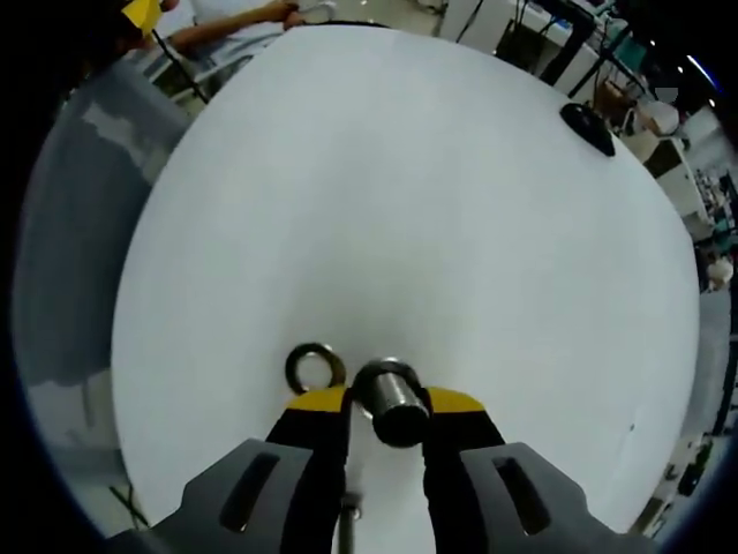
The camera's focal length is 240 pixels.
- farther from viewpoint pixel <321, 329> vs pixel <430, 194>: pixel <430, 194>
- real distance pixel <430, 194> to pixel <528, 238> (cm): 8.2
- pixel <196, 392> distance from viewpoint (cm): 12.1
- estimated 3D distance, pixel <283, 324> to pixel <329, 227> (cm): 6.5
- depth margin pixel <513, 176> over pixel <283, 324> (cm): 3.2
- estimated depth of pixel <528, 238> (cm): 15.7
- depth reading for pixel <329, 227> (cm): 14.8
